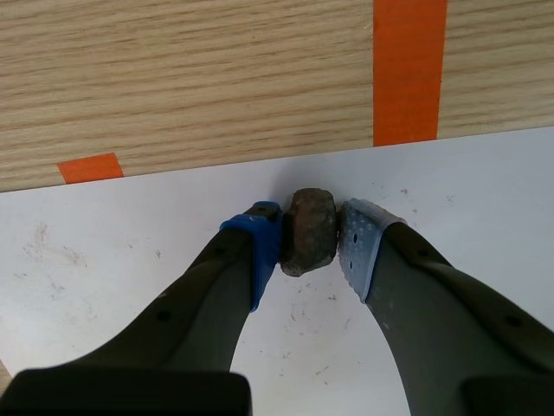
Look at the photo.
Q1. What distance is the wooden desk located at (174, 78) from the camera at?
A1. It's 100 mm away.

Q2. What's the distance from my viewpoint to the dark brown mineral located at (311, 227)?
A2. Its depth is about 120 mm.

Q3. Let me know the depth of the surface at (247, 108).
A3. The surface at (247, 108) sits about 104 mm away.

